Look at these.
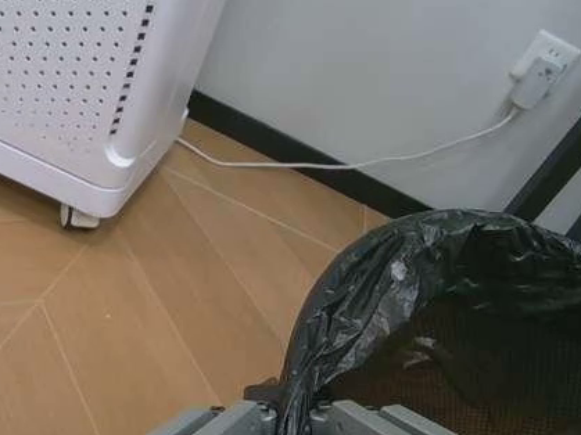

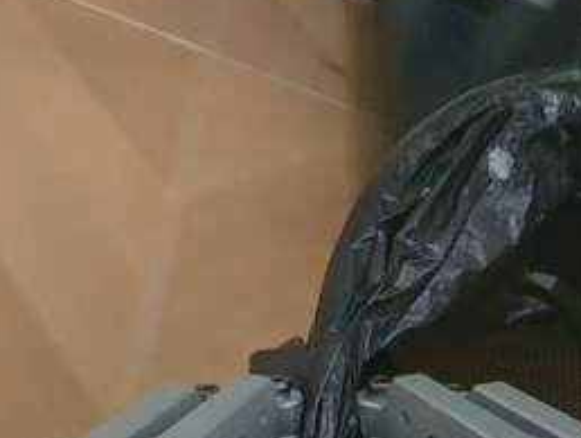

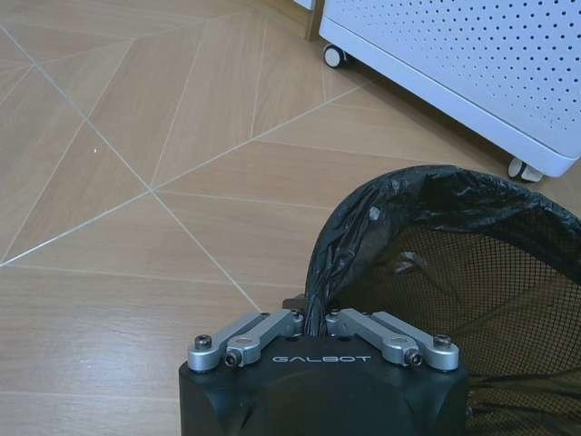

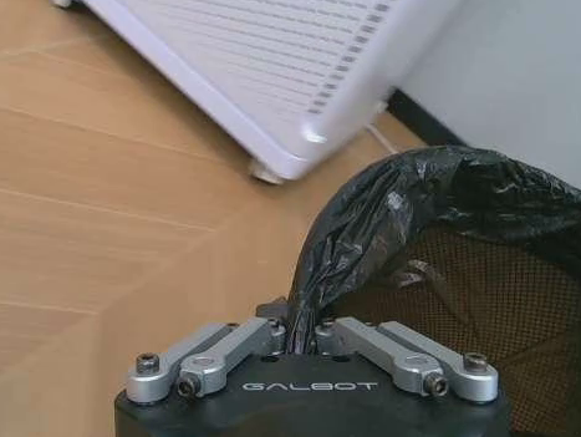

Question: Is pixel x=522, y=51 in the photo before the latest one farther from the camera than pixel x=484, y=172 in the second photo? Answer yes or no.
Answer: Yes

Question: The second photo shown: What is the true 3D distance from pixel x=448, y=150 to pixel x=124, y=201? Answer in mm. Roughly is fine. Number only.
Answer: 437

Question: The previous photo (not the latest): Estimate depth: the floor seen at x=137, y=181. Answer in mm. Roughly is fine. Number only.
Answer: 544

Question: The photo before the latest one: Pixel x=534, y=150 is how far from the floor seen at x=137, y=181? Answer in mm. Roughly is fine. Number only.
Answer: 649

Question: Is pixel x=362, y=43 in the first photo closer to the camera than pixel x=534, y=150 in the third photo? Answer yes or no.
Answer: No

